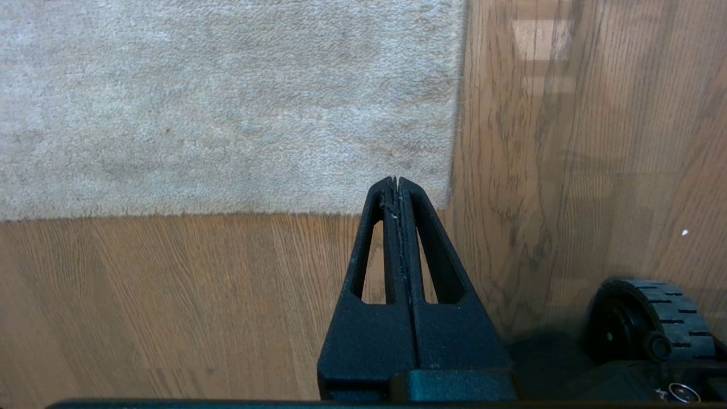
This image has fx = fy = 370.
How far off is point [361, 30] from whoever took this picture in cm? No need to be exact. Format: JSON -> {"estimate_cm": 38}
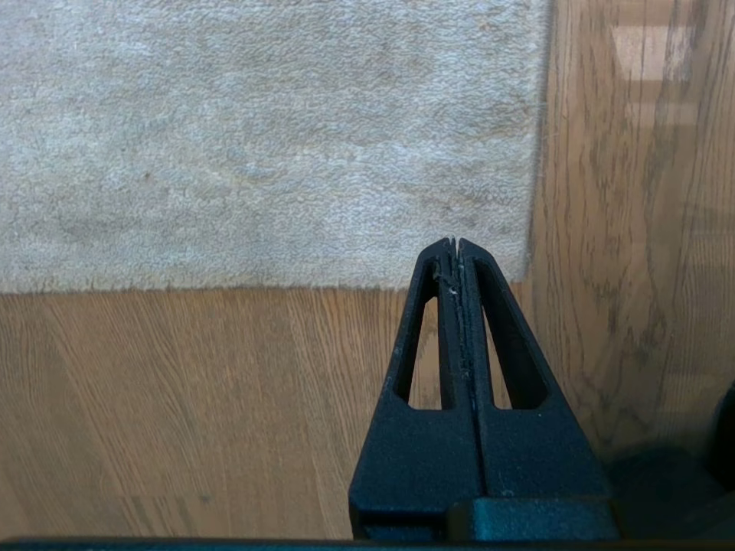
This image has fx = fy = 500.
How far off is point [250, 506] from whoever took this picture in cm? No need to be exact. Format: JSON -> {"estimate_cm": 63}
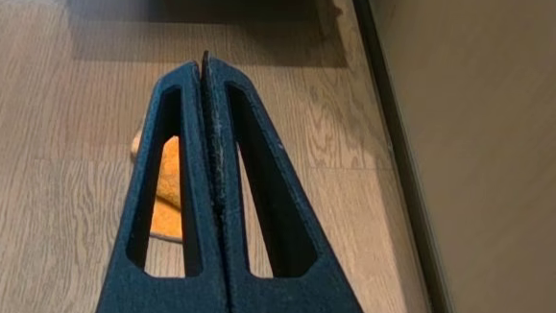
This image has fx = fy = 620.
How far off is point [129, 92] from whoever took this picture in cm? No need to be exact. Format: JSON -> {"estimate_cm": 90}
